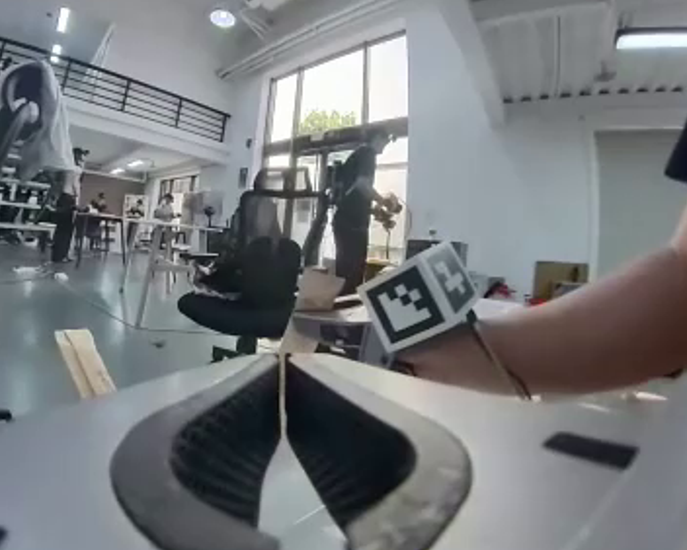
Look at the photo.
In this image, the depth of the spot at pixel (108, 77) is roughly 340cm.
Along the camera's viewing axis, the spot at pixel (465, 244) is 333cm out.
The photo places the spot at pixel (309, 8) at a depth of 381cm.
